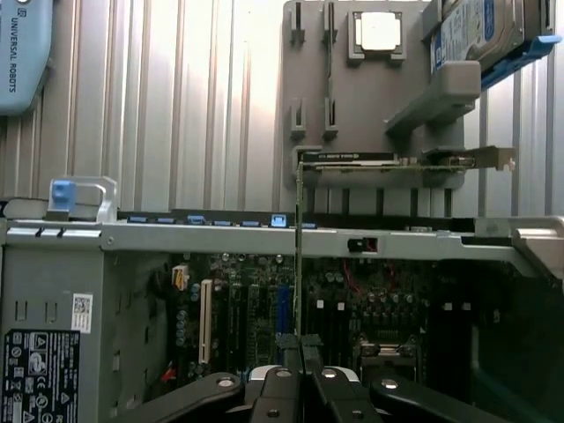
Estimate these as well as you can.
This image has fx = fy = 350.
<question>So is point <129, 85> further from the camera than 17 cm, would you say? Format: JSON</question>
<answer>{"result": true}</answer>
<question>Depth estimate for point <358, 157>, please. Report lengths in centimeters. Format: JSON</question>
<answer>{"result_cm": 32.0}</answer>
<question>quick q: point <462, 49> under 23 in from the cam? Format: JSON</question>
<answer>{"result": true}</answer>
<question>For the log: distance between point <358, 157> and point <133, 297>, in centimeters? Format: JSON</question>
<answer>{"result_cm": 23.0}</answer>
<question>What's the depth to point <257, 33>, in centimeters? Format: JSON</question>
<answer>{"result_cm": 40.3}</answer>
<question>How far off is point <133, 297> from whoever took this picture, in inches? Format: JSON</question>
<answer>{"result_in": 11.2}</answer>
